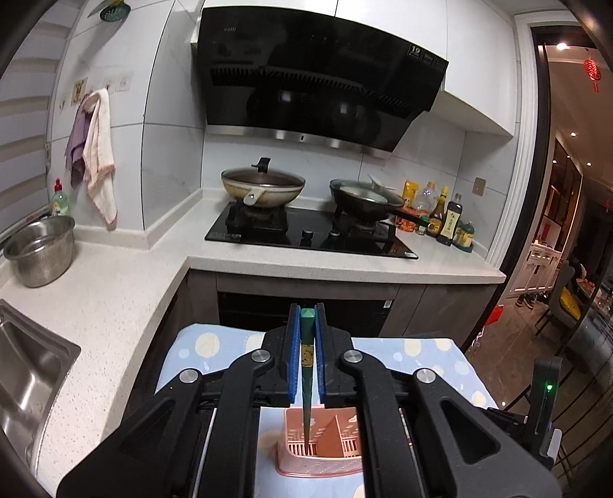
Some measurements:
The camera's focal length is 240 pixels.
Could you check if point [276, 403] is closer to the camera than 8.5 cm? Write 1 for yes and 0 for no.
1

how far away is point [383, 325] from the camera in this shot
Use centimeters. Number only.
82.8

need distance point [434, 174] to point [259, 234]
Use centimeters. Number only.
106.3

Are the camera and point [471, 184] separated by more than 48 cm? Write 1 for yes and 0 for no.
1

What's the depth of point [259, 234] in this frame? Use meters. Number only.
0.781

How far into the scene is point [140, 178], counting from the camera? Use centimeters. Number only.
48.7

